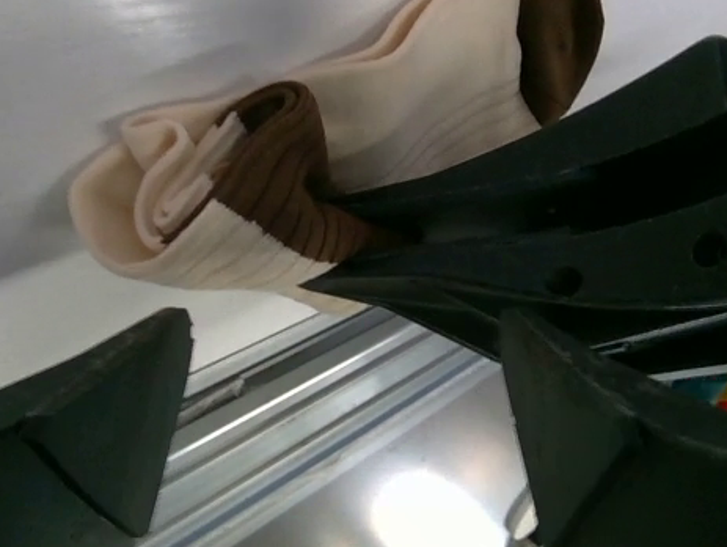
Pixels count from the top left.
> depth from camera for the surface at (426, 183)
The camera is 17.4 cm from the surface at (426, 183).
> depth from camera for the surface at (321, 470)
The camera is 32.7 cm from the surface at (321, 470).
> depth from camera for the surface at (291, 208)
The camera is 15.8 cm from the surface at (291, 208).
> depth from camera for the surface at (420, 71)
The camera is 19.8 cm from the surface at (420, 71).
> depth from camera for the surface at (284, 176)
The camera is 15.6 cm from the surface at (284, 176).
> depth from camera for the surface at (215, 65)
The camera is 15.9 cm from the surface at (215, 65).
